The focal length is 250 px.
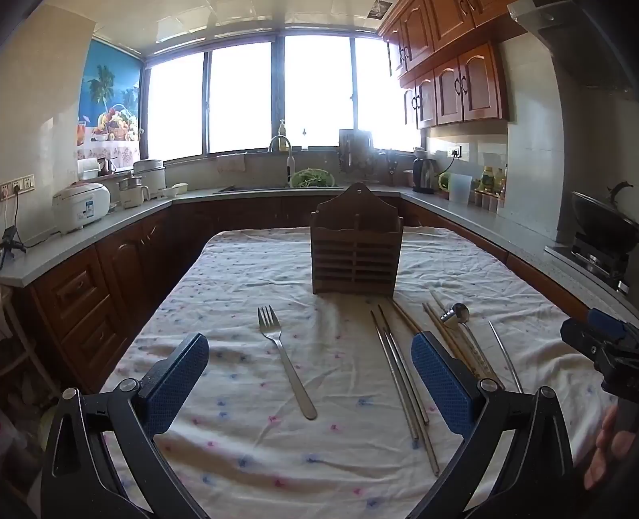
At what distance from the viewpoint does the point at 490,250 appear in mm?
666

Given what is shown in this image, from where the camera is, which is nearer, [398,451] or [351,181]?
[398,451]

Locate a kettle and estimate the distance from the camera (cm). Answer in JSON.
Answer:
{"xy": [424, 173], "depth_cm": 143.6}

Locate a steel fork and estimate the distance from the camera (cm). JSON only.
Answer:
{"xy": [285, 360], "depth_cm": 27.7}

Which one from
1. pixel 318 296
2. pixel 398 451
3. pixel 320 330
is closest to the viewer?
pixel 398 451

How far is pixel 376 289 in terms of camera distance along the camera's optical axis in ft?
1.359

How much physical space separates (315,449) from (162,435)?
0.148m

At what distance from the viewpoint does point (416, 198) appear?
120.9 centimetres

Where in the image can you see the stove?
(590, 263)

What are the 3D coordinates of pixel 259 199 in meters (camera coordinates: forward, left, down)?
(1.388, 0.349, -0.351)

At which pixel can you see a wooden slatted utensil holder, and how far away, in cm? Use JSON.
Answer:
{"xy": [356, 248], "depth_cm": 39.1}

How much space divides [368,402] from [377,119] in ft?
7.334

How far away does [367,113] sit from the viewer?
6.192 feet

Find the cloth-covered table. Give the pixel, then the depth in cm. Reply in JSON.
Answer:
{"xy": [255, 448], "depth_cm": 16.6}

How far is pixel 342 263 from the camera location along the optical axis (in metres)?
0.405

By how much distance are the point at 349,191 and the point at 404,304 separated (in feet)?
0.712

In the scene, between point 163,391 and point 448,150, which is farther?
point 448,150

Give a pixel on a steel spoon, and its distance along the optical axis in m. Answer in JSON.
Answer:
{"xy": [460, 314], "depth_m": 0.341}

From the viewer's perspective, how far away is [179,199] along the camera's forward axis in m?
1.336

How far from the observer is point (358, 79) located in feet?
5.780

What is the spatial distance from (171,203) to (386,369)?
5.018 ft

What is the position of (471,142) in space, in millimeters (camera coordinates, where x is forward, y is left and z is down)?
(1333, -1052, -798)

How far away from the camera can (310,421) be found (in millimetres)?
200
